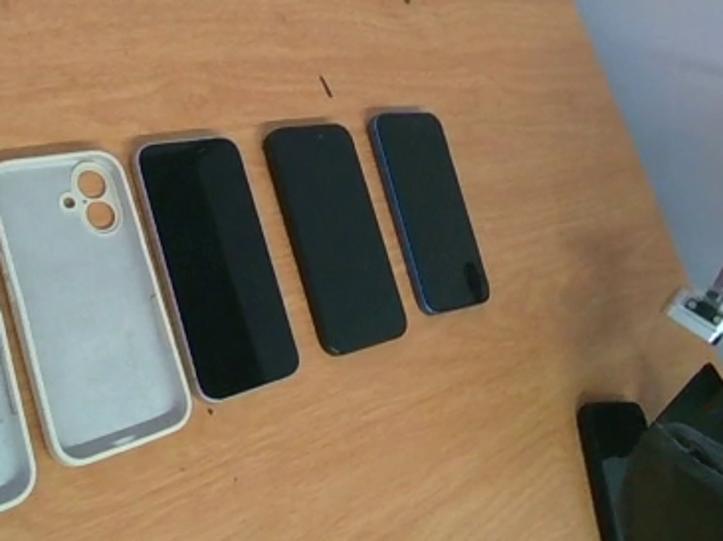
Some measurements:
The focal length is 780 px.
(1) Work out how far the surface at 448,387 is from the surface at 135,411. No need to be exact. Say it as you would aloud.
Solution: twenty-three centimetres
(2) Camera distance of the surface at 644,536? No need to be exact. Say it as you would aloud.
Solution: ten centimetres
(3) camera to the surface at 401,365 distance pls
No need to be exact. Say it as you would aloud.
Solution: fifty-one centimetres
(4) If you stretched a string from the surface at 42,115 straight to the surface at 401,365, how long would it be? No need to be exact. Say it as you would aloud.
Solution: twenty-seven centimetres
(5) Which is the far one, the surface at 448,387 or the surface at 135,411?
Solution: the surface at 448,387
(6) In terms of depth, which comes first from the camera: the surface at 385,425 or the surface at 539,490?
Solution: the surface at 385,425
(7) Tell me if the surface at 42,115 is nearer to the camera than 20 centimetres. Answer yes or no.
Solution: no
